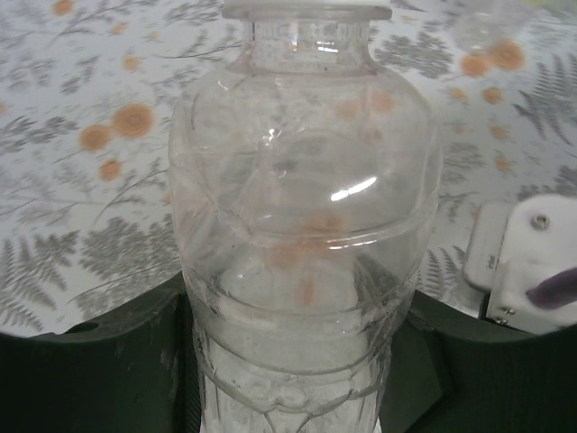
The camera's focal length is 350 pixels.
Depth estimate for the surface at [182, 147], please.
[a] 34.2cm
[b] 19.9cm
a
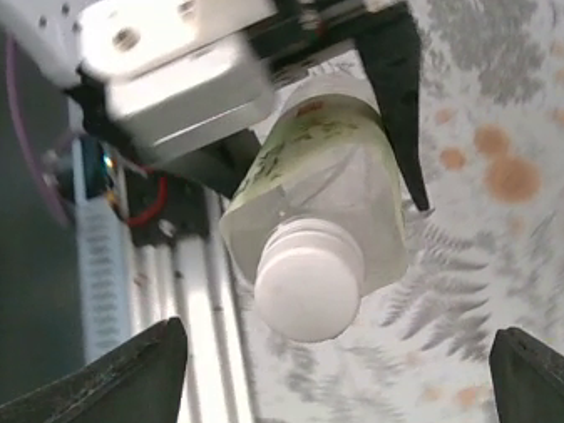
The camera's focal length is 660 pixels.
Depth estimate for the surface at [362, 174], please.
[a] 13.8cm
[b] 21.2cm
b
